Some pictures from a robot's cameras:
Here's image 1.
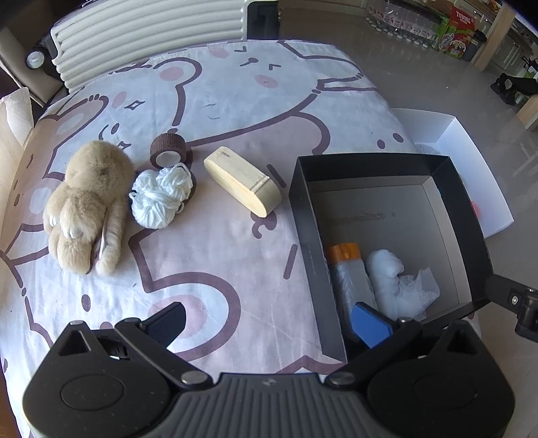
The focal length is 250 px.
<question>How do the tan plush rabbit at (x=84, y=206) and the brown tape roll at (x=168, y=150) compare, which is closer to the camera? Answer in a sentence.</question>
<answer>When the tan plush rabbit at (x=84, y=206) and the brown tape roll at (x=168, y=150) are compared by distance to the camera, the closer is the tan plush rabbit.</answer>
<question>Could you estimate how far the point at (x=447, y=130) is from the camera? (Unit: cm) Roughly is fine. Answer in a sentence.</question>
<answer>Seen from the camera, the point at (x=447, y=130) lies at a depth of 50 cm.</answer>
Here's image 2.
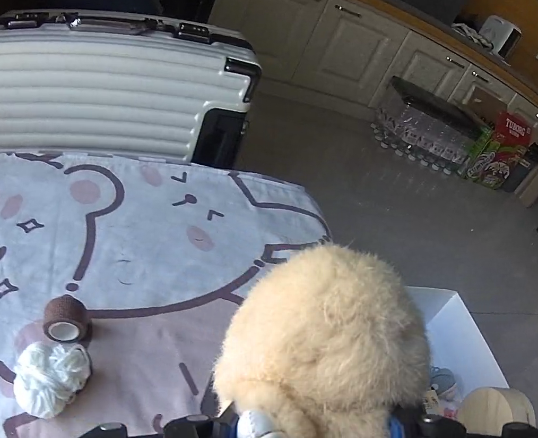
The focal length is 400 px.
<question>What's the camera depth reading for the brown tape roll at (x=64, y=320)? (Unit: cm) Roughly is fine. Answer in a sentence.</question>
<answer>In this image, the depth of the brown tape roll at (x=64, y=320) is roughly 32 cm.</answer>
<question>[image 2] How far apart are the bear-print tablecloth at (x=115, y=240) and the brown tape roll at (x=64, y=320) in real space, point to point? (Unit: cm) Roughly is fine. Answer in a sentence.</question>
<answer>Going straight from the bear-print tablecloth at (x=115, y=240) to the brown tape roll at (x=64, y=320) covers 16 cm.</answer>
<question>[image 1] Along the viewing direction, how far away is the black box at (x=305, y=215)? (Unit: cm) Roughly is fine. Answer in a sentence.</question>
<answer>By my estimate, the black box at (x=305, y=215) is 22 cm from the camera.</answer>
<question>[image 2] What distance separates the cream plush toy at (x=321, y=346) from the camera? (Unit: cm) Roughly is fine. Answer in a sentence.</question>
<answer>The cream plush toy at (x=321, y=346) sits 11 cm from the camera.</answer>
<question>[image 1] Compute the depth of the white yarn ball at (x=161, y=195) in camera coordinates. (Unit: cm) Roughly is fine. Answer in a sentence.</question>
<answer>Seen from the camera, the white yarn ball at (x=161, y=195) lies at a depth of 23 cm.</answer>
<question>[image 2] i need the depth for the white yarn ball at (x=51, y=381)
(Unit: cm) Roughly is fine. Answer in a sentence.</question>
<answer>Relative to the camera, the white yarn ball at (x=51, y=381) sits at a depth of 27 cm.</answer>
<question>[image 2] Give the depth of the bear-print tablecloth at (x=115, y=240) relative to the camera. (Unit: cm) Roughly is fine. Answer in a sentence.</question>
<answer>The camera is separated from the bear-print tablecloth at (x=115, y=240) by 46 cm.</answer>
